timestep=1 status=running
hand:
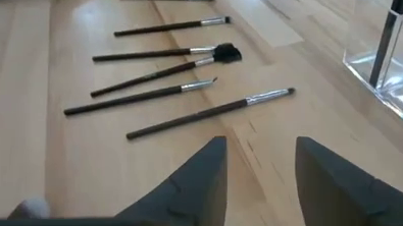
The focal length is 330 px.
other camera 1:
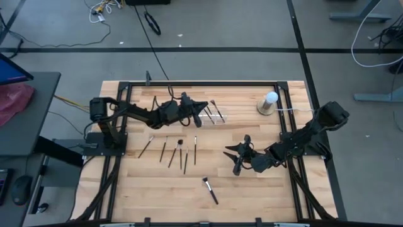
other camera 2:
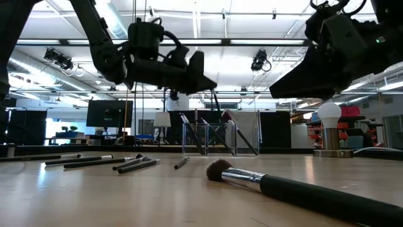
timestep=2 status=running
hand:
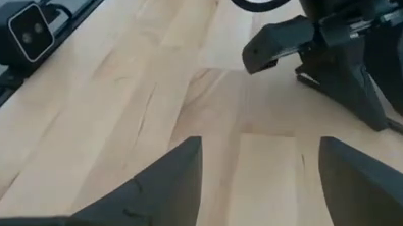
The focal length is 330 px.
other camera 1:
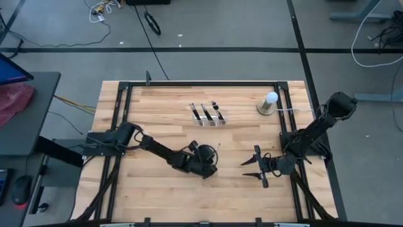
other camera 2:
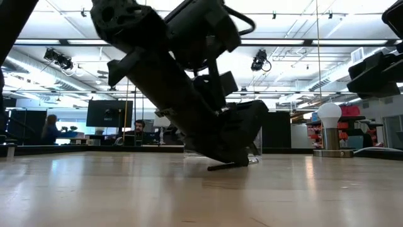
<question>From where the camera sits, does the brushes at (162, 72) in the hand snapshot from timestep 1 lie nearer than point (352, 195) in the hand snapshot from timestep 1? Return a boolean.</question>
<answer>False</answer>
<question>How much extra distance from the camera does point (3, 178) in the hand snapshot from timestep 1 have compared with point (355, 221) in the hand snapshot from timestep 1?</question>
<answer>Around 7.5 in.</answer>
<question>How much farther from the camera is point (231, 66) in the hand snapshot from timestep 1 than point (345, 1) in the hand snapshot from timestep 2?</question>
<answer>4.5 in.</answer>
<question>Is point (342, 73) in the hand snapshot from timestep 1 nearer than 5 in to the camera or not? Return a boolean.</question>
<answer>False</answer>
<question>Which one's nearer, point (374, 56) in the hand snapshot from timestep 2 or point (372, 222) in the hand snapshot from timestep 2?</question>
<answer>Point (372, 222) in the hand snapshot from timestep 2.</answer>
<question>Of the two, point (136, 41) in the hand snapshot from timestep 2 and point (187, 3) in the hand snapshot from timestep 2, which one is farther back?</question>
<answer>Point (187, 3) in the hand snapshot from timestep 2.</answer>
